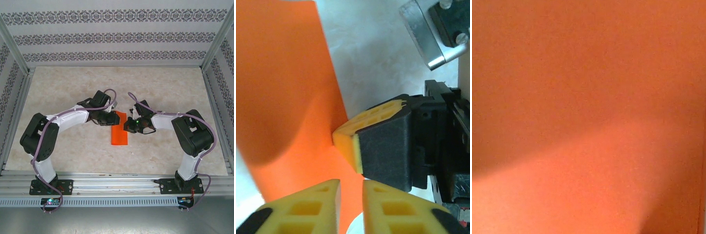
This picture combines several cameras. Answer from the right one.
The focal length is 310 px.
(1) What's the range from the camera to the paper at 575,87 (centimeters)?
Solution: 9.7cm
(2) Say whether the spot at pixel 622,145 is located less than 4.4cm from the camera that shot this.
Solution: no
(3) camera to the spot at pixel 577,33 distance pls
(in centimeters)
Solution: 9.1cm
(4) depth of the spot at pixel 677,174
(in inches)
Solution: 2.9in
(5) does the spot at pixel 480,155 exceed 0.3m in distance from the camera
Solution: no
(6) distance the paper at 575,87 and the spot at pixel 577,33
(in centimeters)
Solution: 1.6cm
